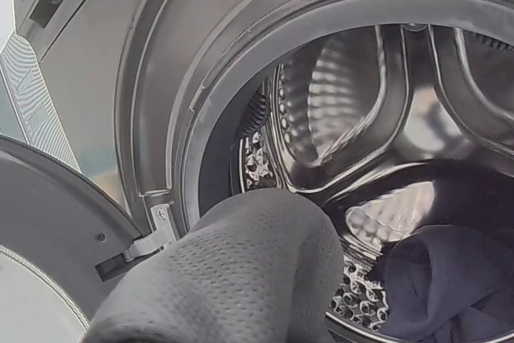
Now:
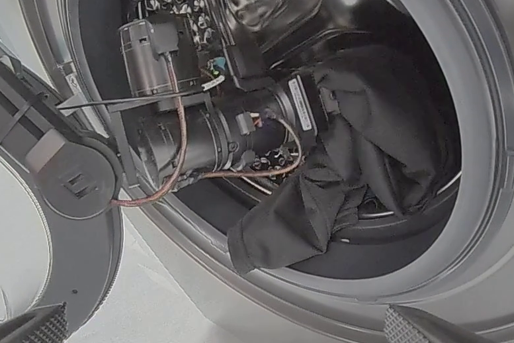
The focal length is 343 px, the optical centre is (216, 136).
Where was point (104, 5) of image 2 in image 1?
[230, 132]
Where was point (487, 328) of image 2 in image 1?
out of view
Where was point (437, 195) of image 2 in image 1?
out of view
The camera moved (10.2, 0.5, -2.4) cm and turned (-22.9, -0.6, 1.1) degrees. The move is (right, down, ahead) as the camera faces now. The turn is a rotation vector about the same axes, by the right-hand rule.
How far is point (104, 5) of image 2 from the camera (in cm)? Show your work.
In image 1: (230, 132)
Lens distortion: too large to triangulate
Depth by eye ≈ 25.0 cm
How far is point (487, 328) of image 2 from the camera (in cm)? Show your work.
In image 1: out of view, so can't triangulate
Depth by eye ≈ 18.2 cm
